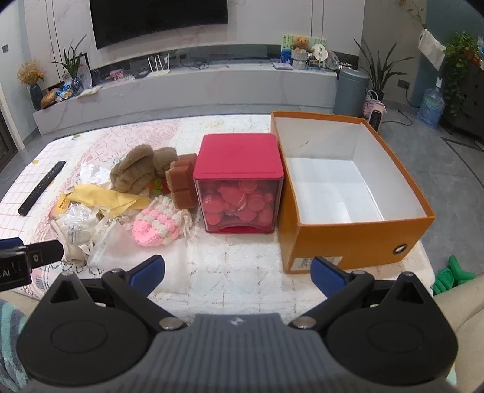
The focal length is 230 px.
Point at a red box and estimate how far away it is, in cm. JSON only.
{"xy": [239, 172], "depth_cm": 28.7}
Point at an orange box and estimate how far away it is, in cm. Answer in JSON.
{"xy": [353, 208], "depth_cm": 39.1}
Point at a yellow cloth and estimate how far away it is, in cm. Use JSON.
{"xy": [86, 194], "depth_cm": 34.3}
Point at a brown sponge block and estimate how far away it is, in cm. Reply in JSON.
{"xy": [180, 182], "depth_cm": 32.8}
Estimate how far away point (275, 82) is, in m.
1.57
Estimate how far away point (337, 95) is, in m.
1.51
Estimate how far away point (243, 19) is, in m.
1.36
